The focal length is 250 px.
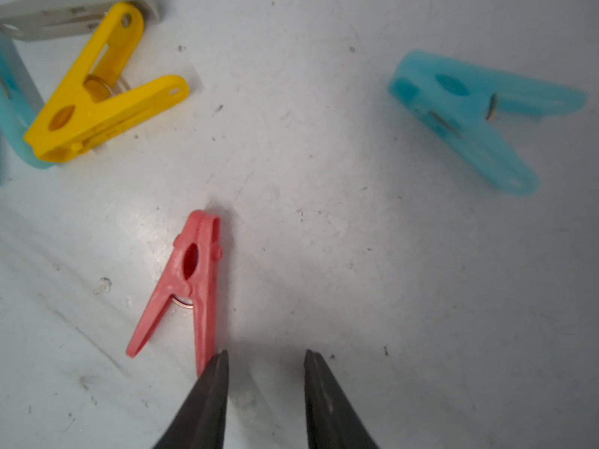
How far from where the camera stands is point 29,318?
8.8 cm

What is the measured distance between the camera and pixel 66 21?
7.8 cm

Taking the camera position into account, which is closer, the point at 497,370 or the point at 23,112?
the point at 23,112

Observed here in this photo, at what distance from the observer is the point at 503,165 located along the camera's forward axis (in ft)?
0.295

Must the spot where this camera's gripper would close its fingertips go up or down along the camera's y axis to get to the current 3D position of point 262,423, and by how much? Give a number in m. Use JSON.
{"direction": "down", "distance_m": 0.021}

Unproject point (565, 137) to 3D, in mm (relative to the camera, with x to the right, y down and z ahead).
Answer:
(92, -28, 100)

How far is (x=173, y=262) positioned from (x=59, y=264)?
4.9cm

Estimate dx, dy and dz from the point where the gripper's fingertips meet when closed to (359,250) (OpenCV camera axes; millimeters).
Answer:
(33, -42, 2)

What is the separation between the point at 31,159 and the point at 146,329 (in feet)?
0.229

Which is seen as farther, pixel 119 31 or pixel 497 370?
pixel 497 370

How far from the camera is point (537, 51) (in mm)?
97

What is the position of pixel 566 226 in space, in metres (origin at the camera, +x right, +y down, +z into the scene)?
(0.094, 0.001, 0.103)

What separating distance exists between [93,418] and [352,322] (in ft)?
0.361

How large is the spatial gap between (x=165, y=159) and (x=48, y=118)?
3.9cm

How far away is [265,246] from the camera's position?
0.305ft

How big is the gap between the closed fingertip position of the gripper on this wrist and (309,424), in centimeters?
2.1

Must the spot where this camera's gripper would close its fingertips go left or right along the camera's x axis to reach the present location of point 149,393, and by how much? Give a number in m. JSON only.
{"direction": "left", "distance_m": 0.048}

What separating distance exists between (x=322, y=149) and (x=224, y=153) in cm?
3.6

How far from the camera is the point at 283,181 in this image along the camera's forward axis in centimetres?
9.2

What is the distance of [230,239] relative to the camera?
0.092 m

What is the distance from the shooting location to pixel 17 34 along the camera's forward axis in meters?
0.078

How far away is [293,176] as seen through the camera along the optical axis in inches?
3.64

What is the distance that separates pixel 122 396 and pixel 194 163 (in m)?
0.091

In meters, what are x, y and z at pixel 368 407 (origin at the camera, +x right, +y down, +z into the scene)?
(0.026, 0.065, 0.100)
